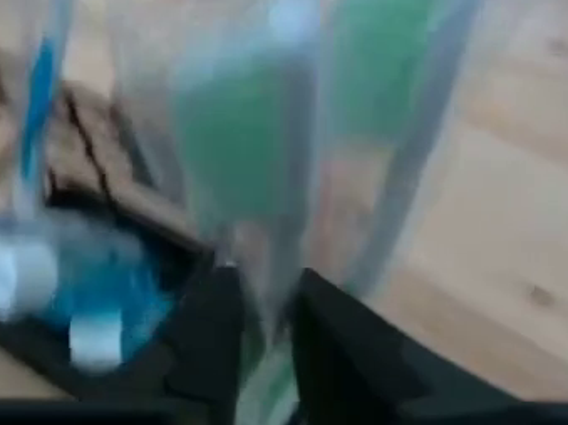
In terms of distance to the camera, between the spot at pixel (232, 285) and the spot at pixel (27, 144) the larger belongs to the spot at pixel (27, 144).
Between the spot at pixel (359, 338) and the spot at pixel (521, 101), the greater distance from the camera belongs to the spot at pixel (521, 101).
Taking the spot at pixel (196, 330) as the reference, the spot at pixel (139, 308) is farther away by 5.7 inches.
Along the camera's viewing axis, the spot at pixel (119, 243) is 9.2 inches out.
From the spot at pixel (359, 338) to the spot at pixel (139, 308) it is 6.4 inches.
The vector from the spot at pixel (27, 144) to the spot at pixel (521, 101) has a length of 10.1 inches.
